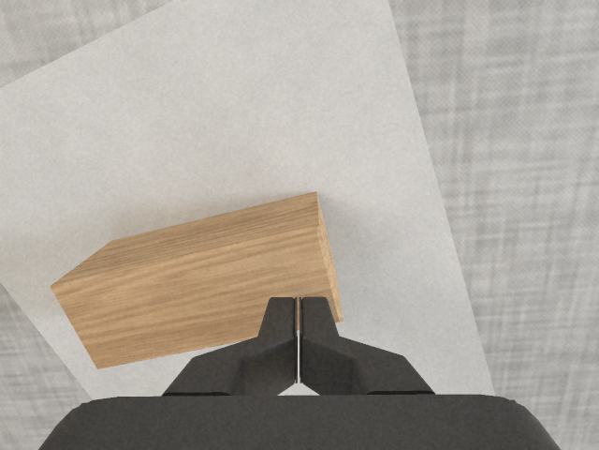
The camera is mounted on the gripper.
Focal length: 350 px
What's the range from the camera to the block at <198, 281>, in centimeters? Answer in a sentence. Relative to the camera, the block at <198, 281> sits at a depth of 13.5 centimeters.
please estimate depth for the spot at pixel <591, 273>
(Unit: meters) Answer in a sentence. The range from the camera to the spot at pixel <591, 273> is 0.183 meters.
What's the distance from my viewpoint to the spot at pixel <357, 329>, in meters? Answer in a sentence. The estimated depth of the spot at pixel <357, 329> from the camera is 0.199 meters.
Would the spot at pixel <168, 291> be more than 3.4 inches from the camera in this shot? yes
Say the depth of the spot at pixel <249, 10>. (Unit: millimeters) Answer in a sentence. Along the camera's viewing axis, the spot at pixel <249, 10> is 145 millimeters out.
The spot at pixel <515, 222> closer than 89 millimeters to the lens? no
